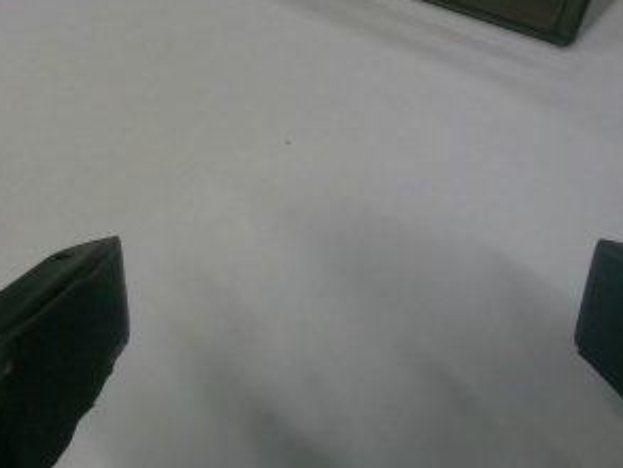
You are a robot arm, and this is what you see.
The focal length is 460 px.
Work out how far the point at (194, 177) is from the point at (481, 394). (Unit: cm) Return JSON.
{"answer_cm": 12.3}
Distance of the point at (194, 15) from the lens? (Unit: cm) Return JSON.
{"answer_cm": 24.4}
Between the point at (194, 15) and the point at (322, 364), how far is it? (Unit: cm) Return JSON.
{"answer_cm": 20.1}
Ranking the point at (481, 394) and the point at (562, 54) by distance from the camera, which comes out farther? Return JSON.
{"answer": "point at (562, 54)"}
How far is it from the point at (239, 107) over to the point at (562, 54)? (Unit: cm) Return JSON.
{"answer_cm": 13.9}
